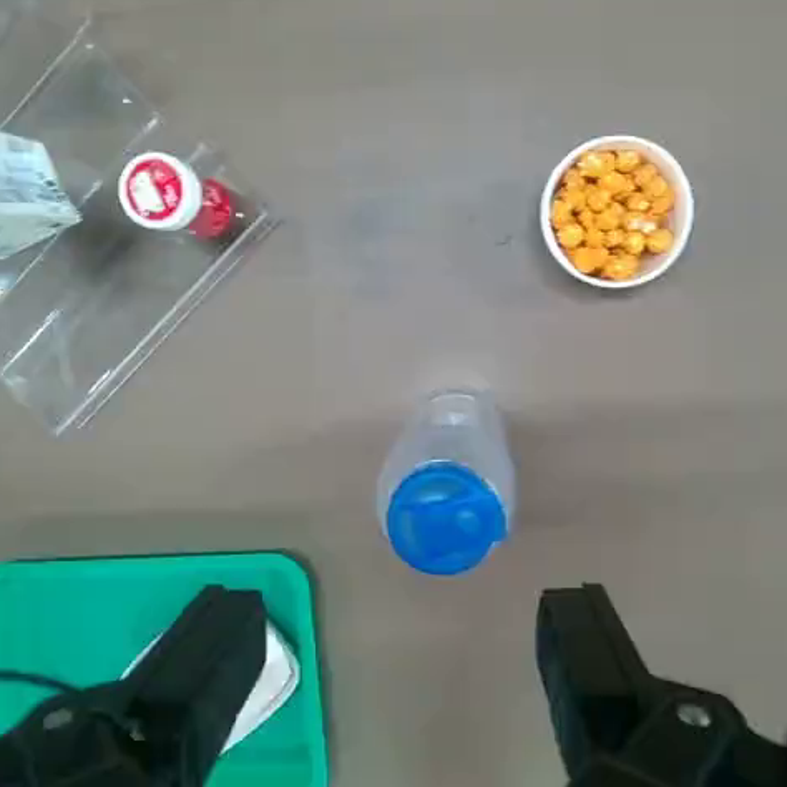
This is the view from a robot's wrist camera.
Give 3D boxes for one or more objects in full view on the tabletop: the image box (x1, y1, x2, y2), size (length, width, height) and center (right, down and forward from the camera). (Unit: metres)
clear bottle with blue lid: [377, 390, 516, 576]; [0.079, 0.072, 0.251]; [0.045, 0.047, 0.473] m

